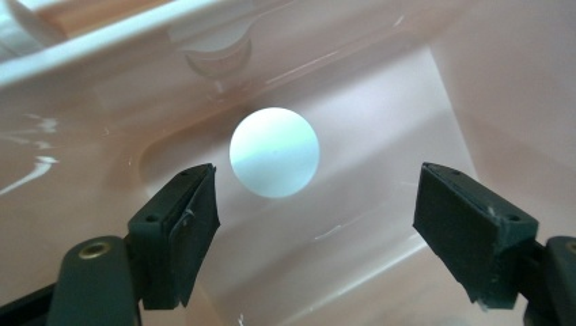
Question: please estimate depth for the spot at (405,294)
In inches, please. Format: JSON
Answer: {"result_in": 7}

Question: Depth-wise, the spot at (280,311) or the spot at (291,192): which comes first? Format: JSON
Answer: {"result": "spot at (291,192)"}

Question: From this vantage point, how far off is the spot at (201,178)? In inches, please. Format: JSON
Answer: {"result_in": 4}

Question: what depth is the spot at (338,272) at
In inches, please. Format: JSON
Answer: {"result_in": 8}

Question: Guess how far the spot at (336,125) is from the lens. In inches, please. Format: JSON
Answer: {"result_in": 7}

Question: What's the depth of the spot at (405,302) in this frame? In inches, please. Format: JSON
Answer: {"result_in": 7}

